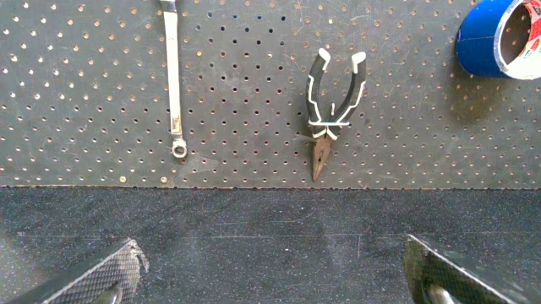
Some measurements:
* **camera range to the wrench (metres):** 0.294
